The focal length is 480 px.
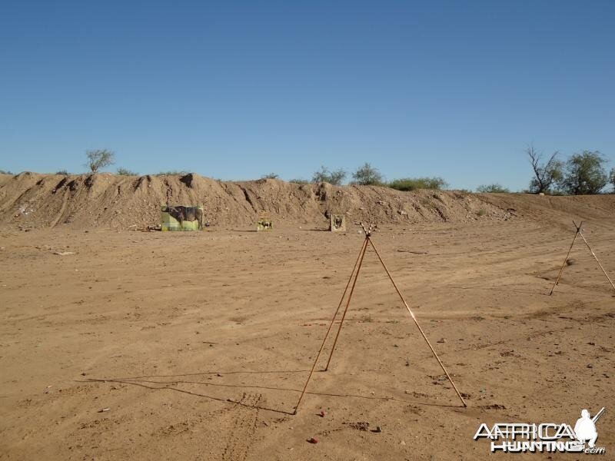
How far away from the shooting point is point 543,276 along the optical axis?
1161cm

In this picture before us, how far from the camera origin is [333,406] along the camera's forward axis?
4.57m

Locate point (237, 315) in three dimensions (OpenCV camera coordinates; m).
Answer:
(-1.14, 1.39, 7.90)

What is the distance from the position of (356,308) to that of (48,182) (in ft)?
85.7

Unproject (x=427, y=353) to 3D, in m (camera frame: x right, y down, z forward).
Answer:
(1.51, 1.55, 6.05)

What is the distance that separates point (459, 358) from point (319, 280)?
530 cm

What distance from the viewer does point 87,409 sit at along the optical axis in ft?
14.8

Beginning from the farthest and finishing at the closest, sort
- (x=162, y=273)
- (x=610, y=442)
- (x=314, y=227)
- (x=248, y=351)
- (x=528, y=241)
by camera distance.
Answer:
1. (x=314, y=227)
2. (x=528, y=241)
3. (x=162, y=273)
4. (x=248, y=351)
5. (x=610, y=442)

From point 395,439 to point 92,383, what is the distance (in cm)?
322

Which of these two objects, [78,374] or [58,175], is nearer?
[78,374]

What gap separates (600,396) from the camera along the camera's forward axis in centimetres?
472

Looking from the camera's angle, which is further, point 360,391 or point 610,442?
point 360,391

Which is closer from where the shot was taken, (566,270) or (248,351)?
(248,351)

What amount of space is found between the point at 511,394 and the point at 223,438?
287cm

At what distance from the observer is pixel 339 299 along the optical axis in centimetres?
901

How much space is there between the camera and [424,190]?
30.9 meters

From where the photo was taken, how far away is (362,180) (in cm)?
3575

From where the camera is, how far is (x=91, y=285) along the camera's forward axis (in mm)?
10078

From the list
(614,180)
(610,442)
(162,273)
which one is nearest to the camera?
(610,442)

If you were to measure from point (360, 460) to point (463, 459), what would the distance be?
2.58 feet

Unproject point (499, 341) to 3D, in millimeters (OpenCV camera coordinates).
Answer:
(2614, 1514, 6574)

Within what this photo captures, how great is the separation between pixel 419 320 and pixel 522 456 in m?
3.95

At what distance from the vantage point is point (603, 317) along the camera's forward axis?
7.75 metres
